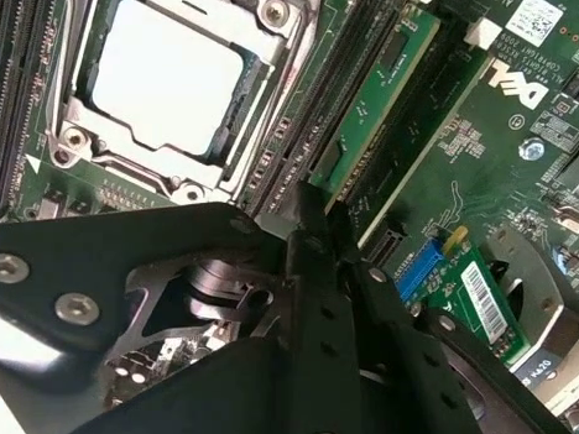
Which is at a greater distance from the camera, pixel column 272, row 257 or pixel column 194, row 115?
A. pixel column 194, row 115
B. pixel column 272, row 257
A.
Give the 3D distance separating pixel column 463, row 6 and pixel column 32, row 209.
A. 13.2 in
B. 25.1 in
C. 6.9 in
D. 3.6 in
C.
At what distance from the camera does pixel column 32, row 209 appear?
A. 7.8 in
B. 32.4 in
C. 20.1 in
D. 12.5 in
A.
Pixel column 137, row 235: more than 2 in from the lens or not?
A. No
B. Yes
B.
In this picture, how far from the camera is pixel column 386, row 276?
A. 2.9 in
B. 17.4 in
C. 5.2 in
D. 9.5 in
C.
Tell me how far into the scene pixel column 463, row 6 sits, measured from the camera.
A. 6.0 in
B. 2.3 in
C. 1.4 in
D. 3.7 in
A.
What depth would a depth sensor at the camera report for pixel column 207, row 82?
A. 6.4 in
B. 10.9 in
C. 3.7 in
A.
